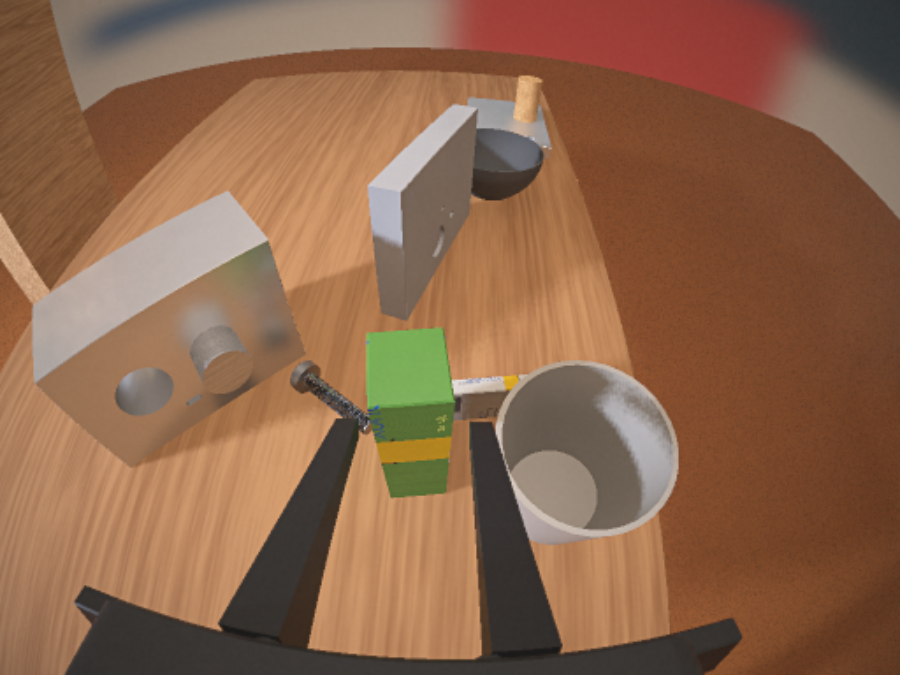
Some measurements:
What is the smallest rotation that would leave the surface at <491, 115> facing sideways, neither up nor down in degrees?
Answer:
90
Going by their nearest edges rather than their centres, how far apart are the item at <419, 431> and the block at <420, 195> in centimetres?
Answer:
10.2
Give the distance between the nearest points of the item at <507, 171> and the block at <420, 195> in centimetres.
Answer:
0.6
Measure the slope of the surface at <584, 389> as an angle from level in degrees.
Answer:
80
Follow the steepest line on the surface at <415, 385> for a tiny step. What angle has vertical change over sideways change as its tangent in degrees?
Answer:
0
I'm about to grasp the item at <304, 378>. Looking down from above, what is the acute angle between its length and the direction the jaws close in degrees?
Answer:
36
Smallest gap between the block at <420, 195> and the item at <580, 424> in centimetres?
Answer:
12.3
